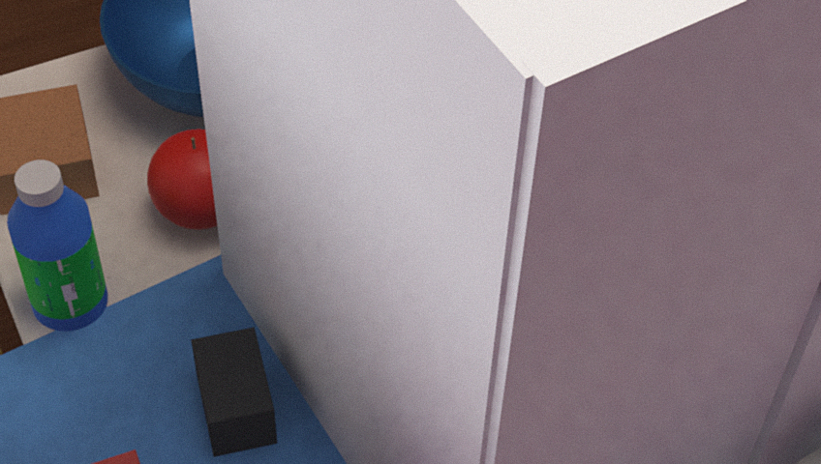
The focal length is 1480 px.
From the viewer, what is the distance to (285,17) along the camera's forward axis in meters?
0.751

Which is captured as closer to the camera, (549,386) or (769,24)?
(769,24)

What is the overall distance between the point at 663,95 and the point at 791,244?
20.4cm

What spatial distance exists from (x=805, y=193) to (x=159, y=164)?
52.6 centimetres

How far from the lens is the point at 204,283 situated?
1.098 m

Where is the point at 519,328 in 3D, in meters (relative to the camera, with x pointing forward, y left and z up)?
(0.663, -0.049, -0.043)

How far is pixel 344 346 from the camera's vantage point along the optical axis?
2.941 ft

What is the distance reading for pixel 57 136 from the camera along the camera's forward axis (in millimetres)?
1125

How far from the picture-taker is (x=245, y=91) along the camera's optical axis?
86.4 centimetres

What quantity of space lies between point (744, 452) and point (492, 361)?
33.0 centimetres

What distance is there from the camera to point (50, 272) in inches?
39.86

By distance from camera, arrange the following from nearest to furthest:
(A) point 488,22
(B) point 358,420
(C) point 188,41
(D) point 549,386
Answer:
(A) point 488,22, (D) point 549,386, (B) point 358,420, (C) point 188,41

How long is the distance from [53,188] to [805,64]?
20.83 inches

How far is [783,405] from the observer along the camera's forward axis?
90.9 cm

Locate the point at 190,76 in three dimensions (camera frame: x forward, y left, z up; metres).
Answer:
(1.226, 0.182, 0.129)

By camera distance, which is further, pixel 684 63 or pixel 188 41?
pixel 188 41

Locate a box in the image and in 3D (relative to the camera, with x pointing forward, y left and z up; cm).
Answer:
(234, 391), at (98.6, 11.7, -10.7)

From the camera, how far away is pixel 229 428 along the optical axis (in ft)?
3.224
